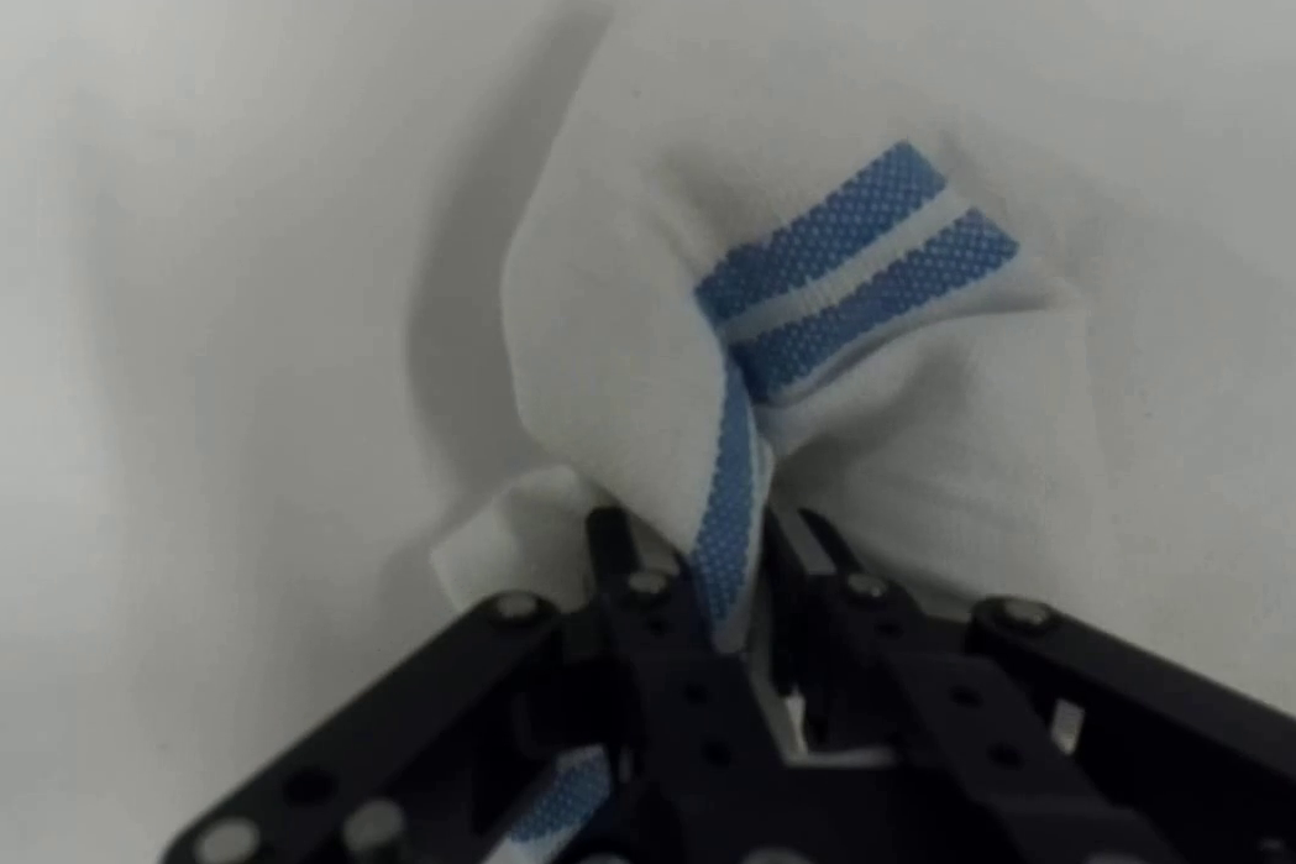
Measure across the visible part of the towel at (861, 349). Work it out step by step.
Real span ≈ 10.5 cm
Edges: (501, 287), (1088, 389)
Span in the image = √((1088 − 501)² + (389 − 287)²) = 596 px
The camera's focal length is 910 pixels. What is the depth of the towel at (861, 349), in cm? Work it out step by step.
Distance from the camera = focal length × real span ÷ span in the image = 910 × 10.5 ÷ 596 = 16.0 cm
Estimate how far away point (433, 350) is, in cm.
17.1
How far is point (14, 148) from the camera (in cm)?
16.3
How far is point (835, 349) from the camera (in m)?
0.16
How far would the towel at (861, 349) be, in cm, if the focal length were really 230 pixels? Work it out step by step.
Distance from the camera = focal length × real span ÷ span in the image = 230 × 10.5 ÷ 596 = 4.1 cm
